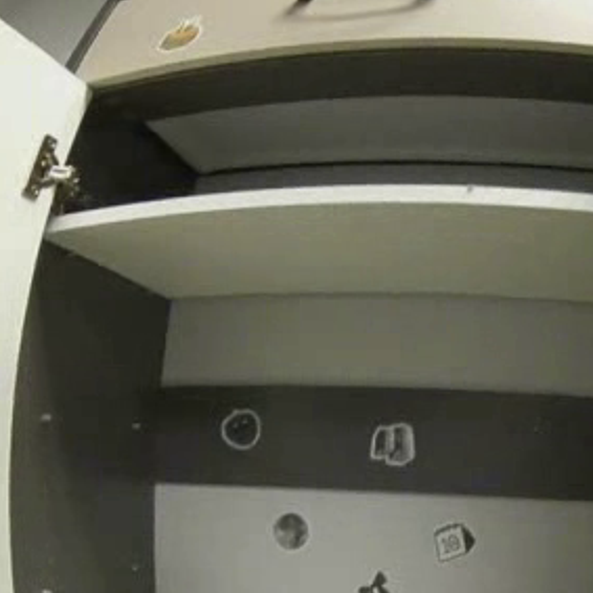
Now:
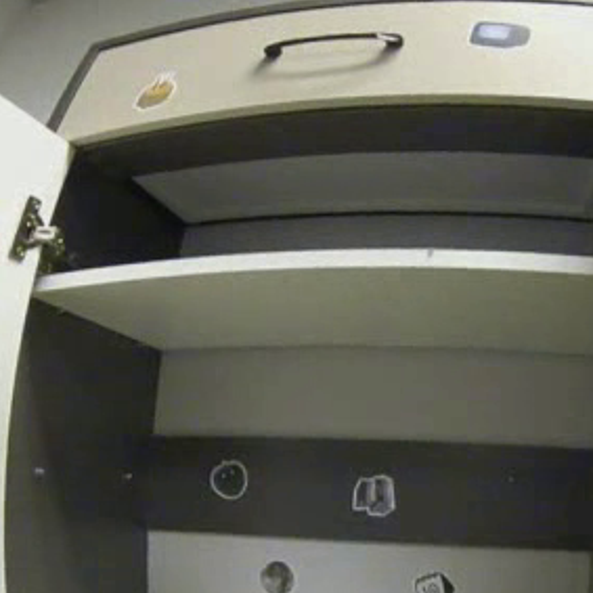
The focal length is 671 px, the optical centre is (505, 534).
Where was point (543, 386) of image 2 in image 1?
[568, 335]
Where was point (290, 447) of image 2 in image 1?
[305, 398]
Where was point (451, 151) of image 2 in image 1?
[483, 96]
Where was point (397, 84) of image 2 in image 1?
[434, 28]
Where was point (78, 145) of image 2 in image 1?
[96, 87]
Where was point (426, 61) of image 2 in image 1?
[464, 7]
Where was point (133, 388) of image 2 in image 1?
[141, 337]
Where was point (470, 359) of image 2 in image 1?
[492, 309]
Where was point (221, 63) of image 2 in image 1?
[249, 7]
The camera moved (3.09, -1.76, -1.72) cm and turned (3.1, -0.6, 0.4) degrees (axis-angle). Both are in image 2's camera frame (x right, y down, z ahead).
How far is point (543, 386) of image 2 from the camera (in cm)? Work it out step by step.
Match in image 1: (568, 335)
Lens distortion: too large to triangulate
Depth ≈ 72.9 cm
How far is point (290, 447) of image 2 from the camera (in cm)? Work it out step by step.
Match in image 1: (305, 398)
Lens distortion: too large to triangulate
Depth ≈ 72.7 cm
